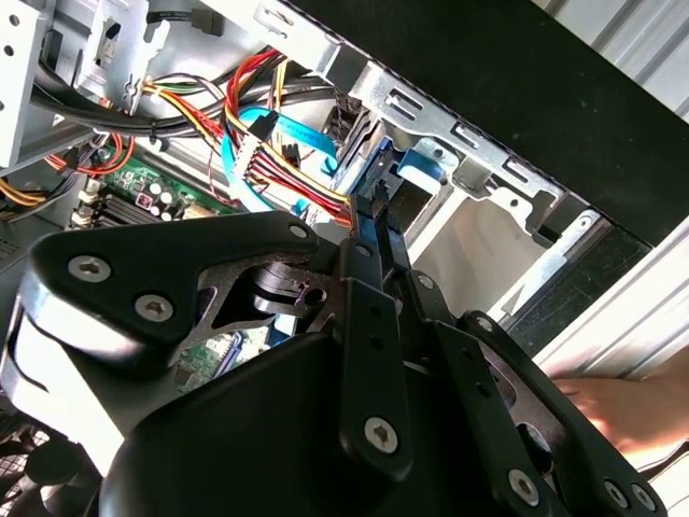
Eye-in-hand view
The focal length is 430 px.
**camera to the spot at x=224, y=223 distance pls**
9.8 cm

**If you stretched a string from the spot at x=493, y=329 straight to the spot at x=474, y=208, how long would it be?**
18.0 cm

**Give the depth of the spot at x=474, y=208 relative to the camera.**
28.9 cm

**Distance of the spot at x=162, y=94 from camera < 55 cm?**
Yes

**please estimate depth for the spot at x=348, y=49**
12.9 cm

